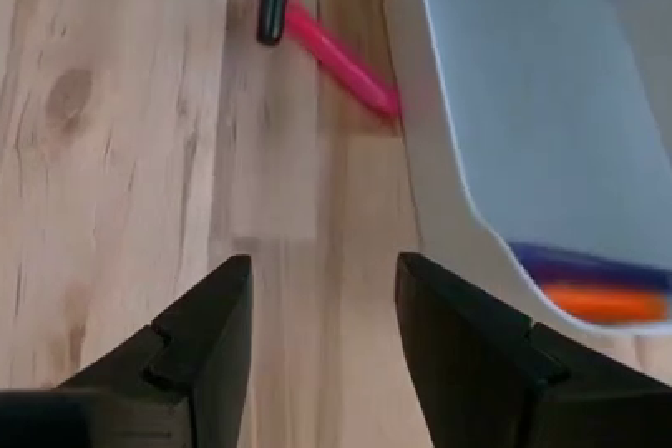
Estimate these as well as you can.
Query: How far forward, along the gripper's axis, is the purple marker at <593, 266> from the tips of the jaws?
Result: It's 3.9 in.
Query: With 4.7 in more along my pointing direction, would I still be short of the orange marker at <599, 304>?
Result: Nope
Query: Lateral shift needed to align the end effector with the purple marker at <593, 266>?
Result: Around 4.7 in right.
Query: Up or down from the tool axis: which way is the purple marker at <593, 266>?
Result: Shift down.
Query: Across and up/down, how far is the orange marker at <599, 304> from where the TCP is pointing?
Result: You'd go 4.5 in right and 2.4 in down.
